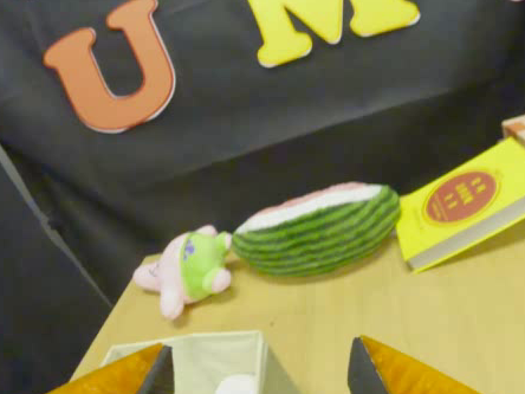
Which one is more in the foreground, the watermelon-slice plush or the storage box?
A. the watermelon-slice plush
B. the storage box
B. the storage box
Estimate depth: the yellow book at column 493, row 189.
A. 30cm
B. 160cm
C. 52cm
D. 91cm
C. 52cm
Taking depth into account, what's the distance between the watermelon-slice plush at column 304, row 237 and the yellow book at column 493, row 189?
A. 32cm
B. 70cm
A. 32cm
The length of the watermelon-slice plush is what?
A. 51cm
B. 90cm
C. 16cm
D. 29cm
D. 29cm
